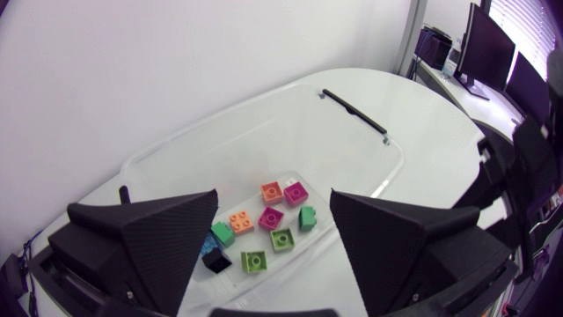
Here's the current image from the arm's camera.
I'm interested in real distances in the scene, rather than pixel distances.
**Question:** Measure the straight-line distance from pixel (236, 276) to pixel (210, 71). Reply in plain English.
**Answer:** The distance is about 19 inches.

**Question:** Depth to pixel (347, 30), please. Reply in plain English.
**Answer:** That's 25 inches.

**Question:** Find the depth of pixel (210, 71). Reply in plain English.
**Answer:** The depth is 19 inches.

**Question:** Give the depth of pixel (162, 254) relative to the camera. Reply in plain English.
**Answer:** About 2 inches.

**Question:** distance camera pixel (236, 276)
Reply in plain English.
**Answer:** The camera is 9 inches from pixel (236, 276).

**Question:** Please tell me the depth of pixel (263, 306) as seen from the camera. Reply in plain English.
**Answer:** Maybe 8 inches.

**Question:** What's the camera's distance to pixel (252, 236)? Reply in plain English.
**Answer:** About 13 inches.

